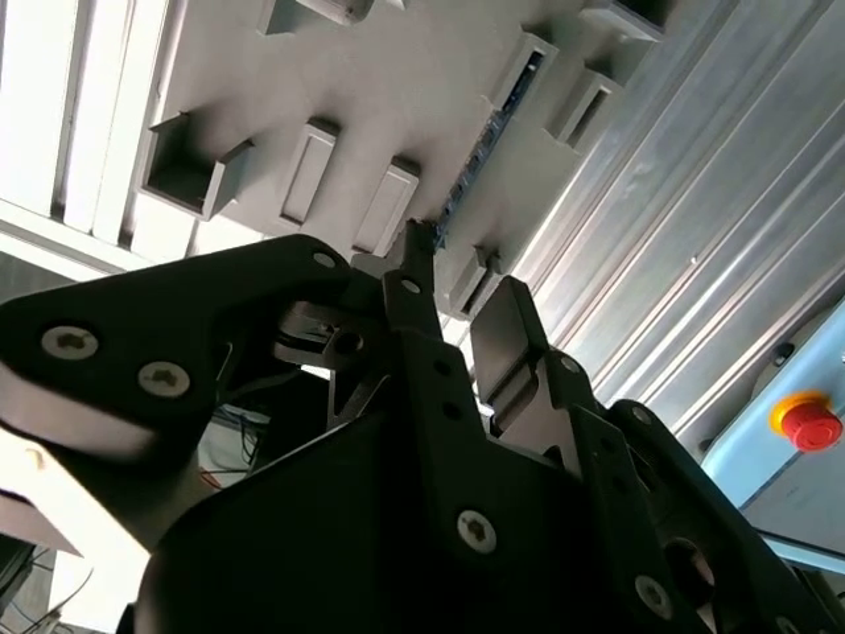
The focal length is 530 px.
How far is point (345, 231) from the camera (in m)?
0.30
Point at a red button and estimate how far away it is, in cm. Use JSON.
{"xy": [810, 420], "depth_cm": 30.7}
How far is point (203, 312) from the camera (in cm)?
8.4
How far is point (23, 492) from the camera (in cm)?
7.1
